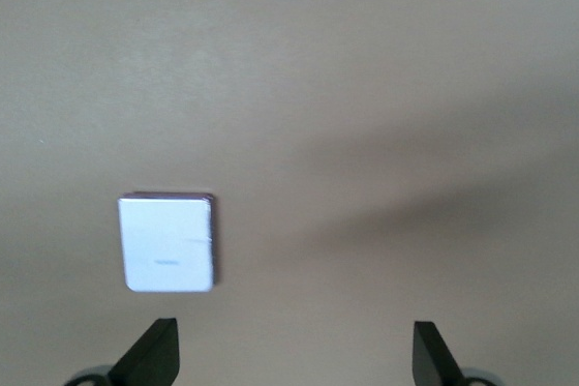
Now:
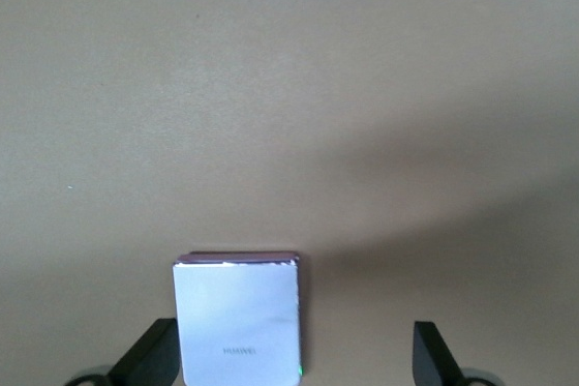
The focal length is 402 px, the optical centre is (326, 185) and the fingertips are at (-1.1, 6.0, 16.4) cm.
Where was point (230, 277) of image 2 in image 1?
[160, 209]
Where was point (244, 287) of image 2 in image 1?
[170, 216]
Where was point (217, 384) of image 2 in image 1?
[151, 286]
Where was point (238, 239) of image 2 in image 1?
[169, 183]
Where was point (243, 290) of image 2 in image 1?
[169, 219]
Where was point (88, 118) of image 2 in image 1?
[56, 90]
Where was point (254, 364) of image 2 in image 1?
[178, 272]
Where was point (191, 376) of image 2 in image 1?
[133, 280]
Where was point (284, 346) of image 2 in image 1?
[200, 260]
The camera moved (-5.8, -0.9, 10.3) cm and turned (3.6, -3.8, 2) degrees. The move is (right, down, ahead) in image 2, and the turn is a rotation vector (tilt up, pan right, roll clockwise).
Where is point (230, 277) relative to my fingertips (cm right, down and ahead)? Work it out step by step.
Same point in image 1: (160, 209)
Lens distortion: small
Without the rotation = (160, 209) rotated by (-3.6, 3.8, -2) degrees = (191, 239)
Disparity in x = 191 − 230 = -39 px
Pixels from centre = 191 − 326 = -135 px
Depth = (focal length × move right − pixels from centre × move ahead) ÷ disparity = (402 × (-5.8) − (-135) × 10.3) ÷ (-39) = (-2331.6 − (-1390.5)) ÷ (-39) = -941.1 ÷ (-39) = 24.1 cm
Right of the camera = (x − centre x) × depth ÷ focal length = (230 − 326) × 24.1 ÷ 402 = -5.8 cm
Down from the camera = (y − centre y) × depth ÷ focal length = (277 − 185) × 24.1 ÷ 402 = 5.5 cm
Offset = (right, down, depth) − fingertips = (-5.8, 5.5, 24.1) − (-1.1, 6.0, 16.4) = (-4.7, -0.5, 7.7) cm
Is that point where the fingertips would close? no
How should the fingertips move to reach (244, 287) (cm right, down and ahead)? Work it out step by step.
Same point in image 1: (170, 216)
Lens distortion: small
Without the rotation = (170, 216) rotated by (-3.6, 3.8, -2) degrees = (201, 245)
Disparity in x = 201 − 244 = -43 px
Pixels from centre = 201 − 326 = -125 px
Depth = (focal length × move right − pixels from centre × move ahead) ÷ disparity = (402 × (-5.8) − (-125) × 10.3) ÷ (-43) = (-2331.6 − (-1287.5)) ÷ (-43) = -1044.1 ÷ (-43) = 24.3 cm
Right of the camera = (x − centre x) × depth ÷ focal length = (244 − 326) × 24.3 ÷ 402 = -5.0 cm
Down from the camera = (y − centre y) × depth ÷ focal length = (287 − 185) × 24.3 ÷ 402 = 6.2 cm
Offset = (right, down, depth) − fingertips = (-5.0, 6.2, 24.3) − (-1.1, 6.0, 16.4) = (-3.9, 0.2, 7.9) cm
Is that point where the fingertips would close? no
